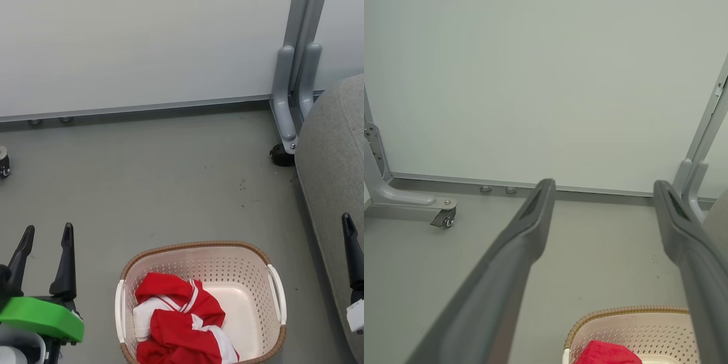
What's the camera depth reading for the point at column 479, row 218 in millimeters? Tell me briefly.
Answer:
875 mm or so.
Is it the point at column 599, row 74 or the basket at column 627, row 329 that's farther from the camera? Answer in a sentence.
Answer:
The point at column 599, row 74 is deeper.
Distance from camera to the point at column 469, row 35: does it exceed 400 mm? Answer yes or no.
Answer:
Yes
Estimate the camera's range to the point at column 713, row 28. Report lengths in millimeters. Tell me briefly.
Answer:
Close to 606 mm.
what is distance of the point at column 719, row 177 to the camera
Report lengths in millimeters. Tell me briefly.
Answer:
848 mm from the camera.
